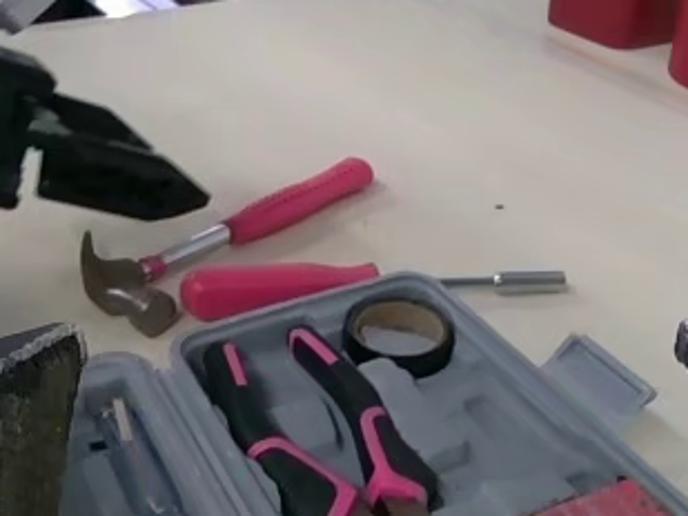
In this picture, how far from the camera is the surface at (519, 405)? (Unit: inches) 12
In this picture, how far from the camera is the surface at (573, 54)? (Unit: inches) 27
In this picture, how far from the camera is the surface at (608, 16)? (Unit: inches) 27
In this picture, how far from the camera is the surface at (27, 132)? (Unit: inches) 14
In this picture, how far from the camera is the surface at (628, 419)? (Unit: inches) 12
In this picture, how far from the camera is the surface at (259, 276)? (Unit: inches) 15
